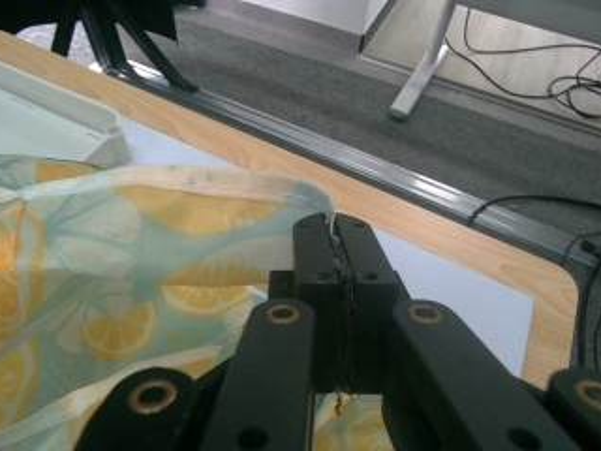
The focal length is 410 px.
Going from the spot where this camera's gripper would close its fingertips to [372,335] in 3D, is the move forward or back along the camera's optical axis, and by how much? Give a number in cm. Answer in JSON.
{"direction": "back", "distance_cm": 3.2}

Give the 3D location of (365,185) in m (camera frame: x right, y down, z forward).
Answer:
(0.069, -0.043, 0.439)

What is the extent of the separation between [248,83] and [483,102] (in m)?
0.878

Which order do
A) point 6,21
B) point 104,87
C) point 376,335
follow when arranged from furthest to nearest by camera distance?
point 6,21
point 104,87
point 376,335

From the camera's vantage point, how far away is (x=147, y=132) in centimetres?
43.7

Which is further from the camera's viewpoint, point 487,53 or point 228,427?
point 487,53

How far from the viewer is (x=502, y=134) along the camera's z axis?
56.35 inches

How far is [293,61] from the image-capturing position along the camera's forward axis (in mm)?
1603

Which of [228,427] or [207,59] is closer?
[228,427]

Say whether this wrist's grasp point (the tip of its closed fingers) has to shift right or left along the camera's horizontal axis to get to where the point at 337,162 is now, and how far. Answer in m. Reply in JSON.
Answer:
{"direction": "right", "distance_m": 0.109}

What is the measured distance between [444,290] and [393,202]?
0.114 meters

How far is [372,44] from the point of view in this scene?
170.0cm

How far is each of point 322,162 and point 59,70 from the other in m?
0.870

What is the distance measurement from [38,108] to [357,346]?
1.645ft

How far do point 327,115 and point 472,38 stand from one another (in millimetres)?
836

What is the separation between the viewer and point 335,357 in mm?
81

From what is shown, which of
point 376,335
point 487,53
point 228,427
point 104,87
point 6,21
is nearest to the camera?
point 228,427

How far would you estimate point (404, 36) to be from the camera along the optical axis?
1.750 metres

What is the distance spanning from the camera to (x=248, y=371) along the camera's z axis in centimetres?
5.8

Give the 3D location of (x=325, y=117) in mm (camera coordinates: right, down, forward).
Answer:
(88, -378, 1431)

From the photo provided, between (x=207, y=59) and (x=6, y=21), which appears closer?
(x=6, y=21)

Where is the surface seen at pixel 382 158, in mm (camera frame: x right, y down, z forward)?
(265, -216, 1330)

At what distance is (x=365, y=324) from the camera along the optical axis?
8.0 cm

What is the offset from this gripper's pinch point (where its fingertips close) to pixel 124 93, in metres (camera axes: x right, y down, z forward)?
(-0.225, -0.171, 0.390)

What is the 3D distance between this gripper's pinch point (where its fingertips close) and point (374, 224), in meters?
0.304

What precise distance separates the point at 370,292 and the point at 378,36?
1876mm

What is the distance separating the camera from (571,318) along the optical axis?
36.3cm
